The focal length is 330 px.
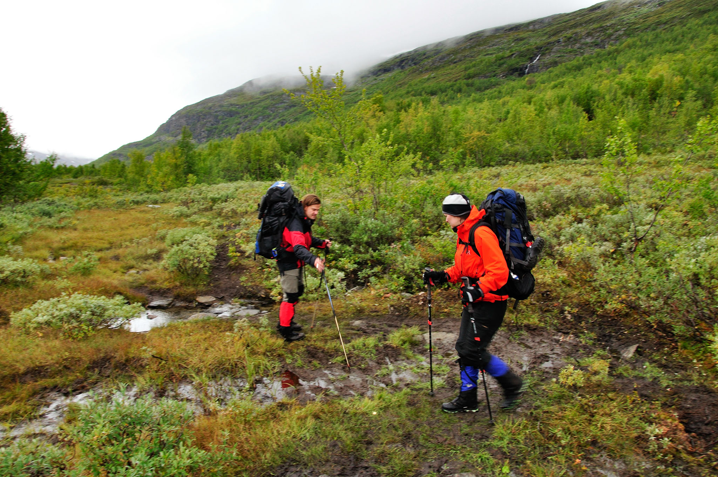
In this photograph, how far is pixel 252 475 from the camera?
11.2 feet

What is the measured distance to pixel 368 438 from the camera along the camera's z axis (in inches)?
155

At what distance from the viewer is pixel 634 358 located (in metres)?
5.09

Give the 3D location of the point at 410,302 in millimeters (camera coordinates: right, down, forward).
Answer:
(1229, 1544, 7922)

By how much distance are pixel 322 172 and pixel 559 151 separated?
3281cm

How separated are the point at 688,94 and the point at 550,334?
153 ft

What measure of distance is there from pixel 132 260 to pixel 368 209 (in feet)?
32.9

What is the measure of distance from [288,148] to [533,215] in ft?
199

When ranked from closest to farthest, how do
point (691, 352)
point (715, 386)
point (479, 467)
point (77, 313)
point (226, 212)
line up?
point (479, 467) < point (715, 386) < point (691, 352) < point (77, 313) < point (226, 212)

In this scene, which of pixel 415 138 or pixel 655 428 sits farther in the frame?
pixel 415 138

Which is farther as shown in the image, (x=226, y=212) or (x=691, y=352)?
(x=226, y=212)

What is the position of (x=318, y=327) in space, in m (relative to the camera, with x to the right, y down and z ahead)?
(-0.86, 1.91, 7.09)

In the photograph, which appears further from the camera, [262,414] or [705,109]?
[705,109]

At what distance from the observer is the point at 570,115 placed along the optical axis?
3997 centimetres

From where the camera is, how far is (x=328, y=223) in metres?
11.6

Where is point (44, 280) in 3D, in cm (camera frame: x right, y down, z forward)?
(-970, 130, 1020)

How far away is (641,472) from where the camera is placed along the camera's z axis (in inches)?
127

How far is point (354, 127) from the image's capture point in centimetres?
1322

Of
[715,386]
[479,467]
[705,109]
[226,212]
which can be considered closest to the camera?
[479,467]

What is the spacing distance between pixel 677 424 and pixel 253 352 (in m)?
5.76

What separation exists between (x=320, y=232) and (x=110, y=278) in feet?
24.1

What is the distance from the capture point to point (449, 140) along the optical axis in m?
37.2

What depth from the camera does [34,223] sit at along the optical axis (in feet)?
66.4
